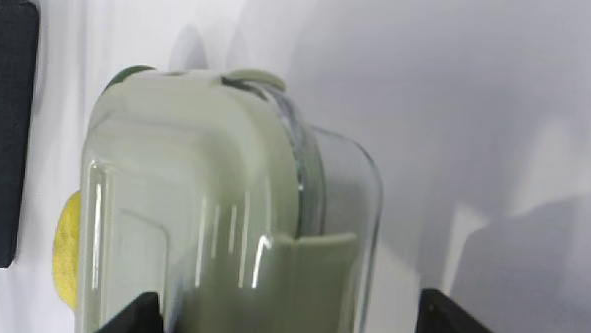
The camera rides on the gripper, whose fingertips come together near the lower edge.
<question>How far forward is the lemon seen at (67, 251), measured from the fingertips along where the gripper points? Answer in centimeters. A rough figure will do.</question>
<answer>11 centimeters ahead.</answer>
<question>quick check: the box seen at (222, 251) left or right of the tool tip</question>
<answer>Pretty sure it's left.</answer>
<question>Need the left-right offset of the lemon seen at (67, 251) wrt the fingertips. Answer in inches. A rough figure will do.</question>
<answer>4 inches to the left.</answer>
